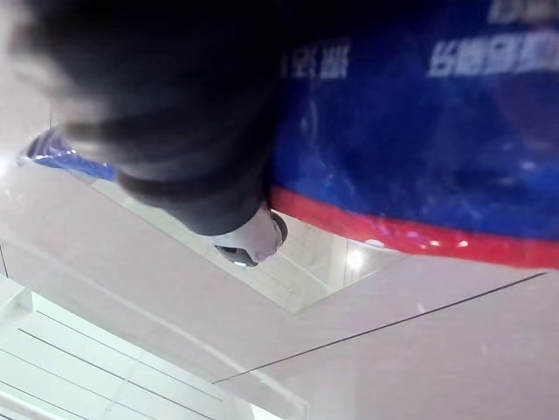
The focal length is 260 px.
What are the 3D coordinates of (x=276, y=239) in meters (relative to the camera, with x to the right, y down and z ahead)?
(0.002, 0.009, 0.117)

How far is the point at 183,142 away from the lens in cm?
6.8

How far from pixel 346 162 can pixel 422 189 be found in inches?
0.79

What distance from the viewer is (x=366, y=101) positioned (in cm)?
6.1

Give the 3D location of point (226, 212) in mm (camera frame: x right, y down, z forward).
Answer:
(-17, -2, 94)

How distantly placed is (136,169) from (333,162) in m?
0.056

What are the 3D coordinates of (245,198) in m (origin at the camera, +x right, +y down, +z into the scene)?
(-0.010, -0.007, 0.094)

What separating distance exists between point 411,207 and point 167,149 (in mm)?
65

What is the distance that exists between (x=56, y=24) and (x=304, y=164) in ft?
0.208

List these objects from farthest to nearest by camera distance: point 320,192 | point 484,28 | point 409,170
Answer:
1. point 320,192
2. point 409,170
3. point 484,28

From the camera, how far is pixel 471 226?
63 millimetres

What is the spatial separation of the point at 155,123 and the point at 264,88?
0.028 m

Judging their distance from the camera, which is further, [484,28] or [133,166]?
[133,166]

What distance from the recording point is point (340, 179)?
0.077m

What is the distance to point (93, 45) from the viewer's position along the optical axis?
49 millimetres

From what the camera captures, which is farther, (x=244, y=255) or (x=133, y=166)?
(x=244, y=255)

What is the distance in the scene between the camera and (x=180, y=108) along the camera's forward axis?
0.061 m

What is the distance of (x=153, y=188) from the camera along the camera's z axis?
0.268 ft

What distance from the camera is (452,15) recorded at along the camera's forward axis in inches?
1.72

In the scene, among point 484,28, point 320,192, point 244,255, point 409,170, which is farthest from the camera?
point 244,255

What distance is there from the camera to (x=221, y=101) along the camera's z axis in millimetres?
63

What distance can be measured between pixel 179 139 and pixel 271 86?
27 millimetres
